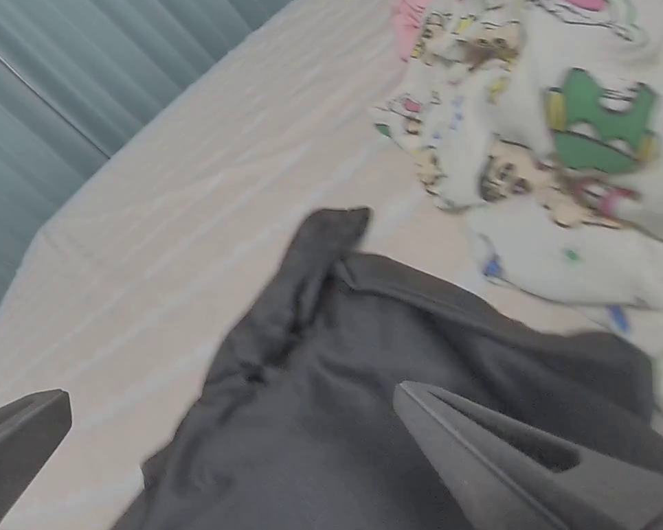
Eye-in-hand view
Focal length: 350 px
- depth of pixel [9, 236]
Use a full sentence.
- The z-distance from the camera to pixel [9, 236] is 1.226m.
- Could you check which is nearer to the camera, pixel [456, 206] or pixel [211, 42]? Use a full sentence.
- Comparing pixel [456, 206] with pixel [211, 42], the nearer to the camera is pixel [456, 206].
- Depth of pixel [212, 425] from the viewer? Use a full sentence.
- Pixel [212, 425] sits 0.204m from the camera.
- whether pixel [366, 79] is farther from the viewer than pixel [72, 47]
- No.
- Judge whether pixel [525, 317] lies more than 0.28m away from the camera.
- No.
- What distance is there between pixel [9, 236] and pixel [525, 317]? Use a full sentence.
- As the crow flies, pixel [9, 236] to pixel [525, 317] is 1.917m.
